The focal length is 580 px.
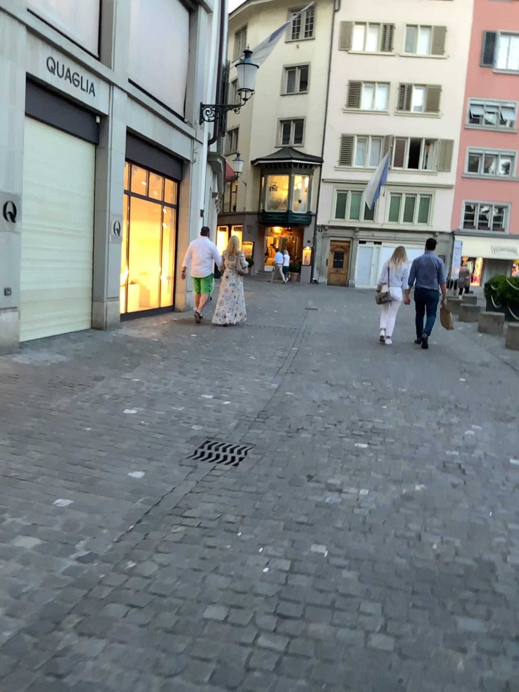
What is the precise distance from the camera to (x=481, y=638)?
80.7 inches

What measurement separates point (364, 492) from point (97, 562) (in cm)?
158

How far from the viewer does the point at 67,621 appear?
6.72 feet

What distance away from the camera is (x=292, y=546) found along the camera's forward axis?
2656 millimetres

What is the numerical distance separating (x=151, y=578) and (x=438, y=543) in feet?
4.43

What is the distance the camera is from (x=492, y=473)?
3.79 m

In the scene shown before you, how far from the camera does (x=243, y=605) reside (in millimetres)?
2178

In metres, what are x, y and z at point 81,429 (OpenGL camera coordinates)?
(-1.27, -0.66, -4.14)

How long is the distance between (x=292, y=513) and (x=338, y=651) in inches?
42.6

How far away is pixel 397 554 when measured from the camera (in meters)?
2.62

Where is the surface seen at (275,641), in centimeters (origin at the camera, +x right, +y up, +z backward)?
(6, -104, -198)

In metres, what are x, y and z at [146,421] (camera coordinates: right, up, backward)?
(-0.87, -0.65, -4.48)

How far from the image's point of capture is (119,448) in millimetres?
3850

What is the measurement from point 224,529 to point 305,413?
2276 mm

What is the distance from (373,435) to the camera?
4465mm

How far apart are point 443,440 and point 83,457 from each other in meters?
2.65

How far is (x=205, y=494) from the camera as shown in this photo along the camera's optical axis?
3.21 metres
